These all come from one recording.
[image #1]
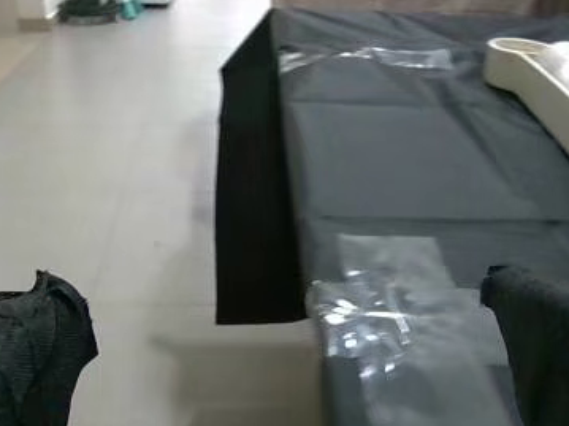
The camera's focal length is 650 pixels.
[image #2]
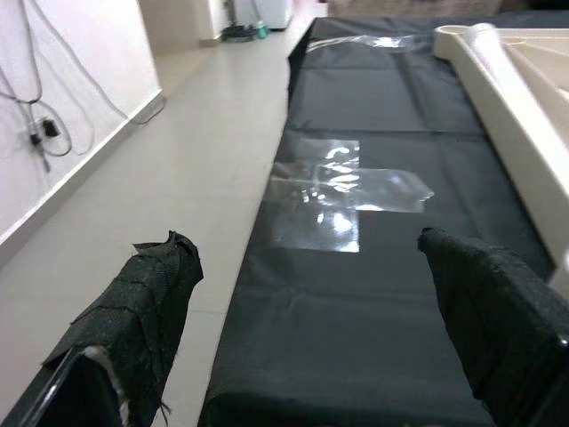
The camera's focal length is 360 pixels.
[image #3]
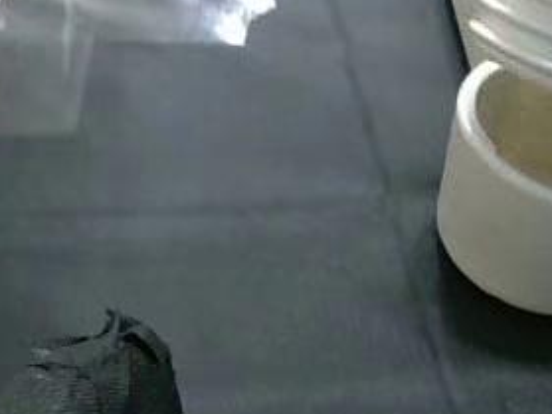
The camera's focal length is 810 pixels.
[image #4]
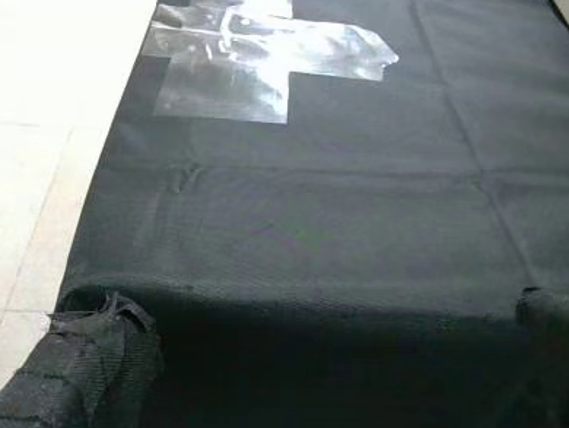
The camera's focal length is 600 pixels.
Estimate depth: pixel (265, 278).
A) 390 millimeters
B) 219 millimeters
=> B
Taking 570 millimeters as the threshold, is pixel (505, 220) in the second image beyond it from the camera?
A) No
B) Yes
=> A
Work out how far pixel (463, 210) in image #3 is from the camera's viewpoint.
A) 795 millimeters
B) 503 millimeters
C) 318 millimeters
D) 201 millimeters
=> D
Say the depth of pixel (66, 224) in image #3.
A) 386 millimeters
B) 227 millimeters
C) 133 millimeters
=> B
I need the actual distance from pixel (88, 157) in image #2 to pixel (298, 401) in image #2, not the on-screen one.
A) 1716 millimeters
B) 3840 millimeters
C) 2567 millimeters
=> A
